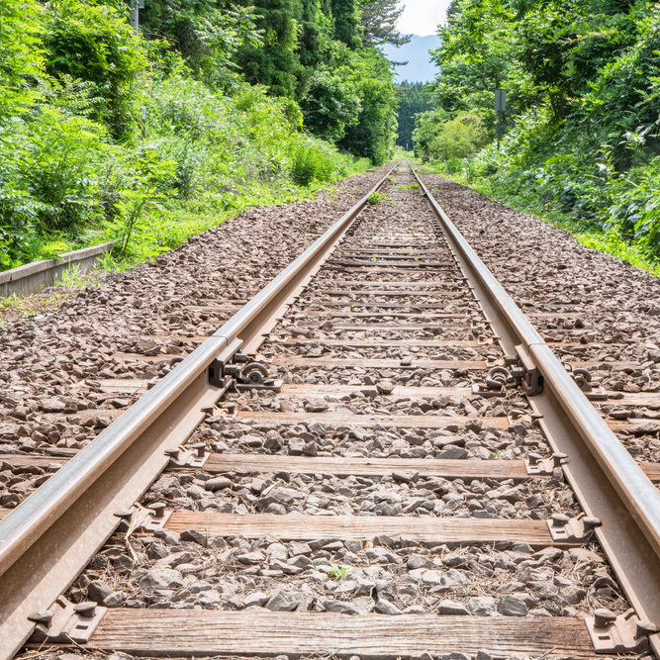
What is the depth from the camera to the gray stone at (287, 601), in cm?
188.2
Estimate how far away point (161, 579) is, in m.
1.970
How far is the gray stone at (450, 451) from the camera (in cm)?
284.2
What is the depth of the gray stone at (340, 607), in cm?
188.5
